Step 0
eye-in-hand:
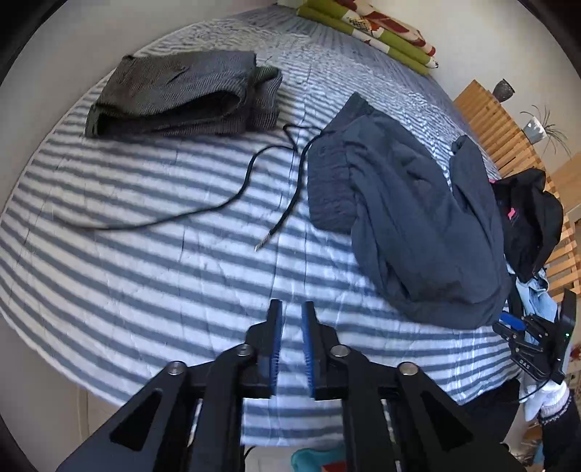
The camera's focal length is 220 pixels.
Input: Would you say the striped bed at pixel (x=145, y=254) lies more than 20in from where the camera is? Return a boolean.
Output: False
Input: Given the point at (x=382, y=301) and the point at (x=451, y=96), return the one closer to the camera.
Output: The point at (x=382, y=301)
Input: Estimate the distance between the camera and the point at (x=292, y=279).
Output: 8.6in
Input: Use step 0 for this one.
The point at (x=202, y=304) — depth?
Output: 7.5in
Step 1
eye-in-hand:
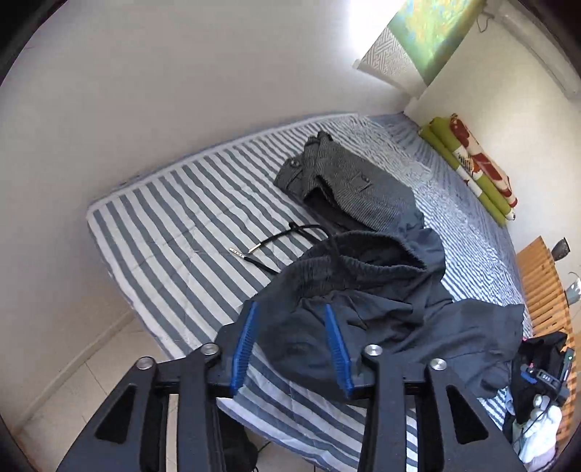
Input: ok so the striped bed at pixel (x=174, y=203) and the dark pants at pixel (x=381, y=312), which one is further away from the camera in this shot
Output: The striped bed
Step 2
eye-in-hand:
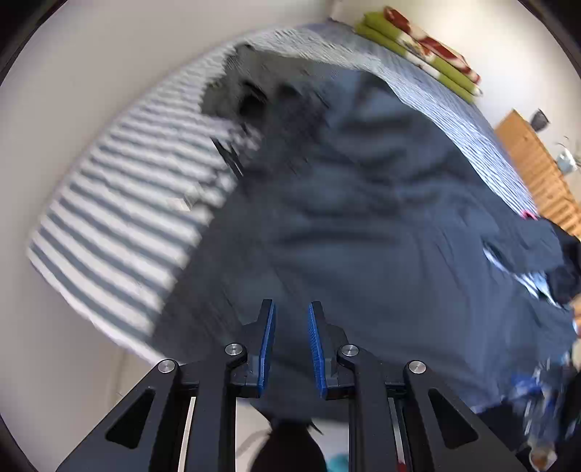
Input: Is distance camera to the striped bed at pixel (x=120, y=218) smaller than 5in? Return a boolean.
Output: False
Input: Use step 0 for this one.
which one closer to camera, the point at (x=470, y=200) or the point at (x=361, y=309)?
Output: The point at (x=361, y=309)
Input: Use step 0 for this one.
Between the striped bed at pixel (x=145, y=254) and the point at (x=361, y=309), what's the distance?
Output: 9.1in
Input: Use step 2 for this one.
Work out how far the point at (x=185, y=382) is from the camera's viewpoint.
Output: 2.4in
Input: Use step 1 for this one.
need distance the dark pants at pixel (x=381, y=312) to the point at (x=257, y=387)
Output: 6.2in
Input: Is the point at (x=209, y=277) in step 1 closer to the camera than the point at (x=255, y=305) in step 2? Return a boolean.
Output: False
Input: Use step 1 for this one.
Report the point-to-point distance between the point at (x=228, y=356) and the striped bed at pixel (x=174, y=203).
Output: 11.1in
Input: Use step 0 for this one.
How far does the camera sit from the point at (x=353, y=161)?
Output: 9.3in
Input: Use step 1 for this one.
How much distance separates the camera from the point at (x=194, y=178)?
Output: 13.0in
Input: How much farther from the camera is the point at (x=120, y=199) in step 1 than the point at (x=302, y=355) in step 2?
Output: 2.7in
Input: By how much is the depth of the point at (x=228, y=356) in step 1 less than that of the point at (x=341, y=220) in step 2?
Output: 6.7in
